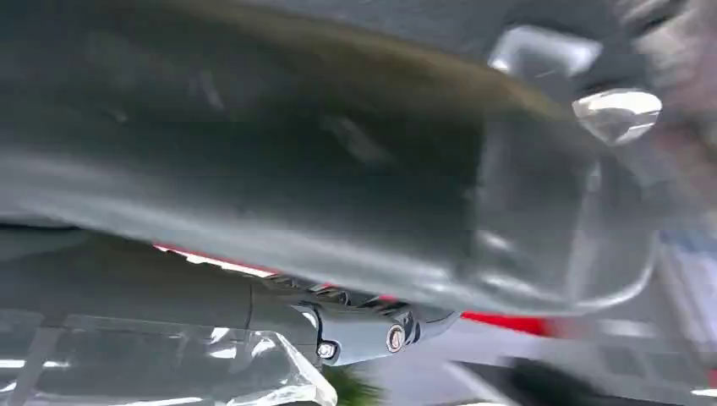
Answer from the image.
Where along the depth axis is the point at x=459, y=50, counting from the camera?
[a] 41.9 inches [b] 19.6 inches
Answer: [a]
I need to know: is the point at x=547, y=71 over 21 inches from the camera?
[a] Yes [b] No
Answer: [a]
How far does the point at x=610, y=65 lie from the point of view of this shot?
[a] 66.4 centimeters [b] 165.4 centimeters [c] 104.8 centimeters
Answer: [c]
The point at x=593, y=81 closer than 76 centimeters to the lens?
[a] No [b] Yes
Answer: [a]
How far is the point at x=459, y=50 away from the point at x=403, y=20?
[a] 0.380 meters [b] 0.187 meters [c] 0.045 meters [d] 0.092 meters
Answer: [b]
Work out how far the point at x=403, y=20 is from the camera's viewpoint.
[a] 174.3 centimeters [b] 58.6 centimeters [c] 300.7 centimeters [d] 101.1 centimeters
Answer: [d]
